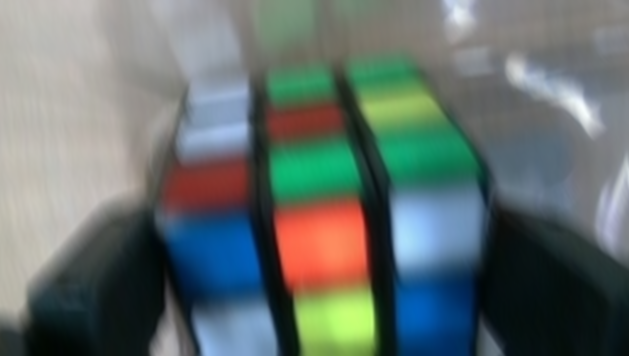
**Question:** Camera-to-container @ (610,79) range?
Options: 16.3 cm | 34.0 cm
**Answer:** 16.3 cm

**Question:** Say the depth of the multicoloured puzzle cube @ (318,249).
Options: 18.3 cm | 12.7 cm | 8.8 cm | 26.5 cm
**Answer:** 8.8 cm

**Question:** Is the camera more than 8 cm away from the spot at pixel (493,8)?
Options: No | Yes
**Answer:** Yes

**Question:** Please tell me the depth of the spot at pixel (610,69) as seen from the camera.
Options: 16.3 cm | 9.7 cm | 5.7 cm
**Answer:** 16.3 cm

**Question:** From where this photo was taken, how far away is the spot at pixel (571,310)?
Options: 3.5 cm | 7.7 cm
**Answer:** 7.7 cm

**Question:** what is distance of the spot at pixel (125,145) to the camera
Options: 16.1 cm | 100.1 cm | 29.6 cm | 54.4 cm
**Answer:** 16.1 cm

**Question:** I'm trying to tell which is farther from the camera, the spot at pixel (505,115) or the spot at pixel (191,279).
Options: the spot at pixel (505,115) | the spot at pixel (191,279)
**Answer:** the spot at pixel (505,115)

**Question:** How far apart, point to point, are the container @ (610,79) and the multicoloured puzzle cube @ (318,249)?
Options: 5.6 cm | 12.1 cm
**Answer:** 12.1 cm

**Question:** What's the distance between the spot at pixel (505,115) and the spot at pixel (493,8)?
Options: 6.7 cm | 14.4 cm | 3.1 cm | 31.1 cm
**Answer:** 3.1 cm

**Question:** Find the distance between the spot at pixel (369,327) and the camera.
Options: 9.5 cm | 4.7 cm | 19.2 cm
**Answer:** 9.5 cm

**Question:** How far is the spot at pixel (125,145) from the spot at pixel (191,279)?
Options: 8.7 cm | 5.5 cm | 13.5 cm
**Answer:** 8.7 cm

